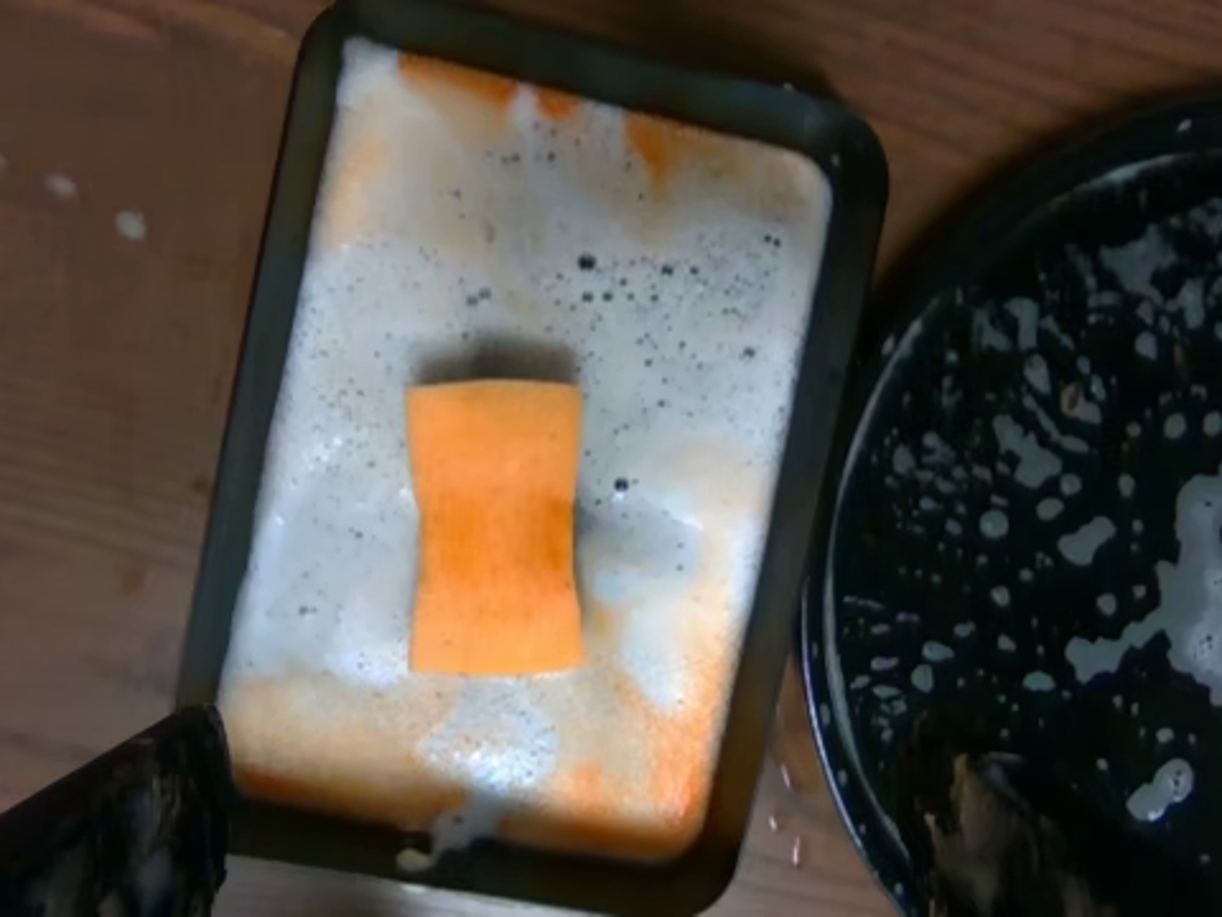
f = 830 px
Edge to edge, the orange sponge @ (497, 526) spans 5.1 cm.
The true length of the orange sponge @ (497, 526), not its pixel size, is 9.5 cm.
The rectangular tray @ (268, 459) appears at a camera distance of 27.8 cm.
